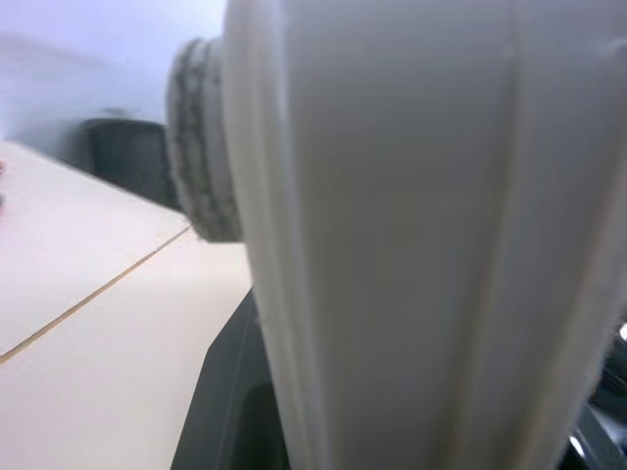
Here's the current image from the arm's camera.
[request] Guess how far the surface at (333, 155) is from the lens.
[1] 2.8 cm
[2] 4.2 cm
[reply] [2]
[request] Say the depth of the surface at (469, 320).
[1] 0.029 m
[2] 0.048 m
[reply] [2]
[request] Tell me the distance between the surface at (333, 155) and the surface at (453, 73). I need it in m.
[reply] 0.015 m
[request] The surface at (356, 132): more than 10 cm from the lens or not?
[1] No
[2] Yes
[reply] [1]
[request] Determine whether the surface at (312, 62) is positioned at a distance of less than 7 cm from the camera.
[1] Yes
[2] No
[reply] [1]
